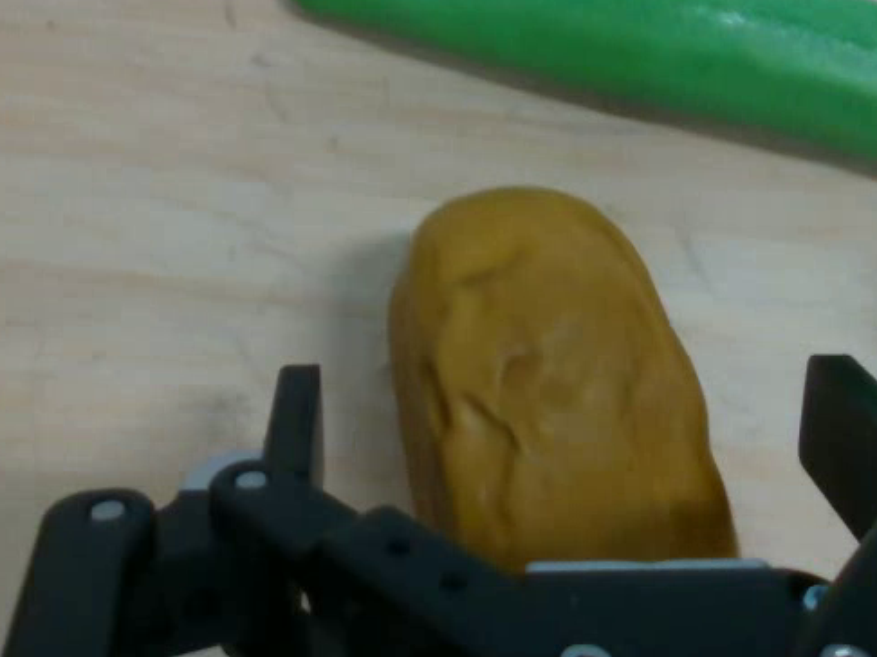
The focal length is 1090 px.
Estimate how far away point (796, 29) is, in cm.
24.0
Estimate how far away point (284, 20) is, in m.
0.26
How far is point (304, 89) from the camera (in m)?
0.25
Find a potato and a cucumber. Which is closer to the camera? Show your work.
Potato: at (554, 430), depth ≈ 17.2 cm
Cucumber: at (840, 71), depth ≈ 23.9 cm
Comparison: 17.2 < 23.9
Closer to the camera: potato
